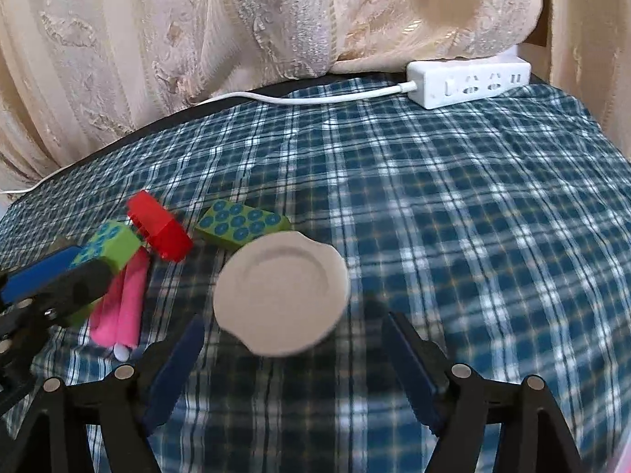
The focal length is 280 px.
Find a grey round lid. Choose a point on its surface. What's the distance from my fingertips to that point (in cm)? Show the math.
Where the fingertips would meet: at (297, 316), depth: about 12.9 cm
Grey round lid: at (281, 294), depth: about 13.0 cm
Forward = object depth - fingertip depth = 13.0 - 12.9 = 0.1 cm
Right of the fingertips: about -0.7 cm
Down from the fingertips: about -1.1 cm
Distance = sqrt(forward^2 + right^2 + down^2) = sqrt(0.1^2 + (-0.7)^2 + (-1.1)^2) = 1.3 cm
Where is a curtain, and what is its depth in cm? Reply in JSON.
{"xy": [247, 7], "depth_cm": 21.4}
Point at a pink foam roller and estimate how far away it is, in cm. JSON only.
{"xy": [123, 305], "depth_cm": 15.3}
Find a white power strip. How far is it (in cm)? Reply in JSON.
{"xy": [470, 83], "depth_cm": 22.0}
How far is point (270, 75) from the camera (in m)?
0.32
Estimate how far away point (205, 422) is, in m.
0.12
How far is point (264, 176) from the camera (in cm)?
22.3
